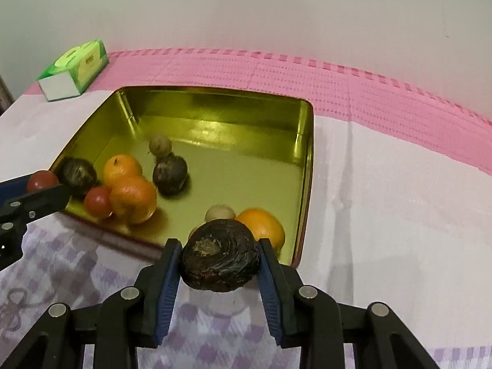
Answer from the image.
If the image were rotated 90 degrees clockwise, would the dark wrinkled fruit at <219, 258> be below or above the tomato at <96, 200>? below
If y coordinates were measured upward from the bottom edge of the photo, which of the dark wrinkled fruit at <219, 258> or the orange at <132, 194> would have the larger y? the orange
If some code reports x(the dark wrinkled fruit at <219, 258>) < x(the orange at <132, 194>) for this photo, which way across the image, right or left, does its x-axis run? left
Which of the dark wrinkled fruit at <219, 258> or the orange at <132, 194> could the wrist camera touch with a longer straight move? the orange
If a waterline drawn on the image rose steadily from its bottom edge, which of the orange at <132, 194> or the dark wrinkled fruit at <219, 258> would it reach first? the dark wrinkled fruit
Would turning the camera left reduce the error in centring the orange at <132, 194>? yes
